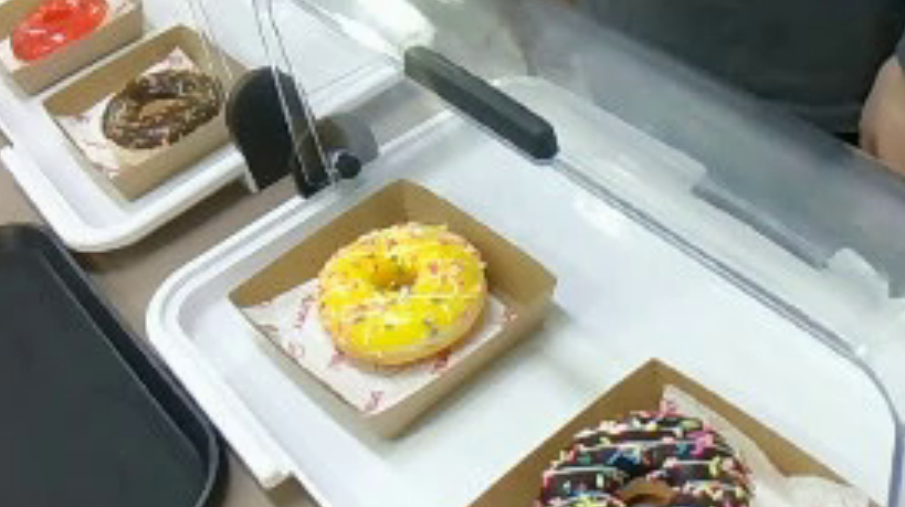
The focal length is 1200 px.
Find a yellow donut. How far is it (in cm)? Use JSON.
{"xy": [399, 293], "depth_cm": 62.7}
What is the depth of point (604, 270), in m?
0.664
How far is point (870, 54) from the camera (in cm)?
71.2
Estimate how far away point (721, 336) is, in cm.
61.0
